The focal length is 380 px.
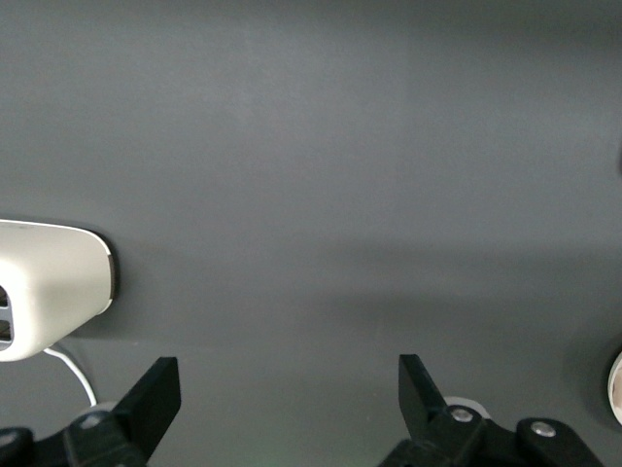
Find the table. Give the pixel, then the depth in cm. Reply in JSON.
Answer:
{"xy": [289, 388], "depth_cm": 59.8}

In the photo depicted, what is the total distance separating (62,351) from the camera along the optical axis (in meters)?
0.603

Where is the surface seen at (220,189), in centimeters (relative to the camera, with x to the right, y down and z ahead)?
(-13.3, -6.8, 53.2)

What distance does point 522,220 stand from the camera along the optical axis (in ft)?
1.709

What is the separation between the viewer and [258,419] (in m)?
0.614

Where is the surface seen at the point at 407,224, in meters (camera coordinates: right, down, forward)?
(0.132, -0.019, 0.530)

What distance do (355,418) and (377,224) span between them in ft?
1.050

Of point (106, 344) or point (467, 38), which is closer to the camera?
point (467, 38)

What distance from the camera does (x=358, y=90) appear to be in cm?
49.4

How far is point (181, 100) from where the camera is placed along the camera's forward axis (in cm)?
50.7

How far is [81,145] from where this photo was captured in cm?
52.7

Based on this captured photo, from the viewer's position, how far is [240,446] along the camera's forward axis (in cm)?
62.8

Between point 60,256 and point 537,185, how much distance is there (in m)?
0.629

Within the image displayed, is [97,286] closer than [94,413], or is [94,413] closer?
[94,413]

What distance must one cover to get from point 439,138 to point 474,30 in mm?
137

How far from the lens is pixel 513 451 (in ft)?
0.321

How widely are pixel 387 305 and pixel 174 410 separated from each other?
442 mm
